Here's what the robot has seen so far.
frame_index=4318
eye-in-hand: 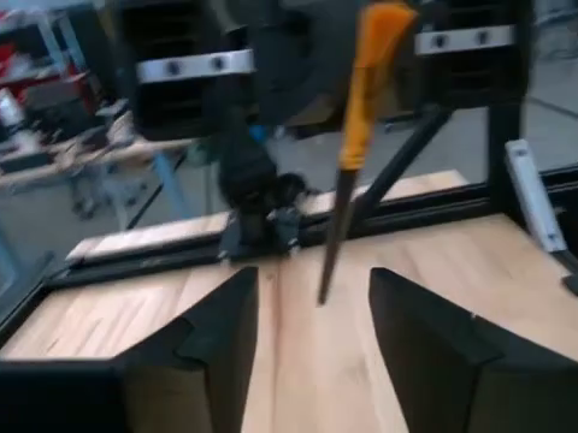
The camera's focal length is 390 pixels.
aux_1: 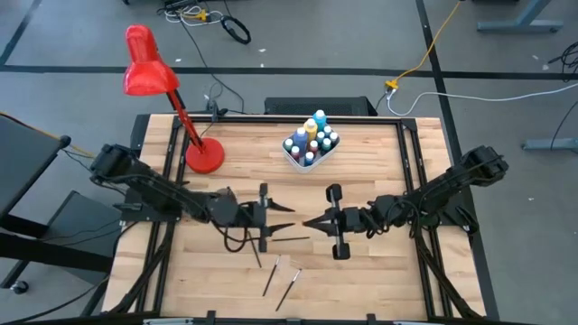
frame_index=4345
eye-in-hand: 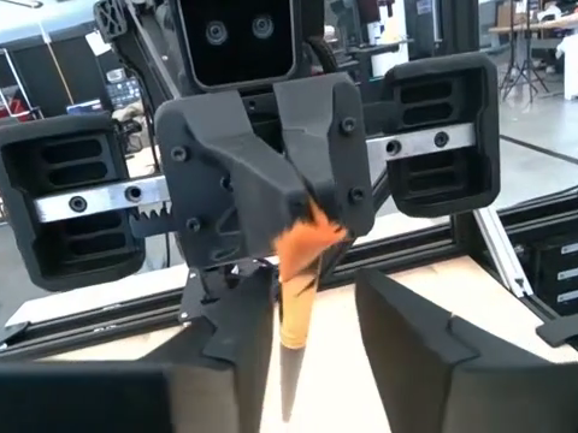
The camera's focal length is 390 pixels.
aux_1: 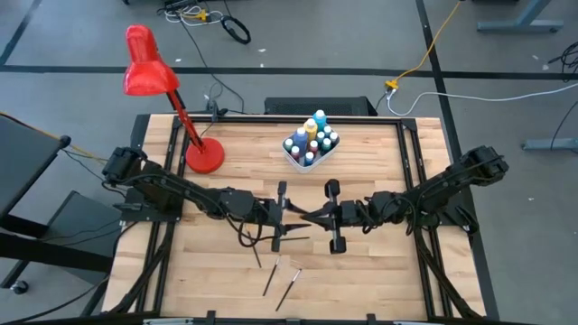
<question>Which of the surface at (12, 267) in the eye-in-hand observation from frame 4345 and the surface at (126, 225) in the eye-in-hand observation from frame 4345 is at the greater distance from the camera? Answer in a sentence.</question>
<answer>Between the surface at (12, 267) in the eye-in-hand observation from frame 4345 and the surface at (126, 225) in the eye-in-hand observation from frame 4345, the greater distance from the camera belongs to the surface at (12, 267) in the eye-in-hand observation from frame 4345.</answer>
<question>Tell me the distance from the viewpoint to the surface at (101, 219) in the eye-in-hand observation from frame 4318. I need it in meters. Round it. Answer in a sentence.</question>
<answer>The surface at (101, 219) in the eye-in-hand observation from frame 4318 is at a depth of 3.2 m.</answer>
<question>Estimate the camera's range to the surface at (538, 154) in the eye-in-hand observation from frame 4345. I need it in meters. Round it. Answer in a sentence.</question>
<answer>From the lens, the surface at (538, 154) in the eye-in-hand observation from frame 4345 is about 3.1 m away.</answer>
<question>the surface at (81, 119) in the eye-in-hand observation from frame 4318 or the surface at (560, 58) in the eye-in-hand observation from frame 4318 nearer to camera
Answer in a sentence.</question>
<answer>The nearer to the camera, of the surface at (81, 119) in the eye-in-hand observation from frame 4318 and the surface at (560, 58) in the eye-in-hand observation from frame 4318, is the surface at (81, 119) in the eye-in-hand observation from frame 4318.</answer>
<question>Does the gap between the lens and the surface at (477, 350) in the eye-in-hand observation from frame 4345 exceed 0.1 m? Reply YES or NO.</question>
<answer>NO</answer>
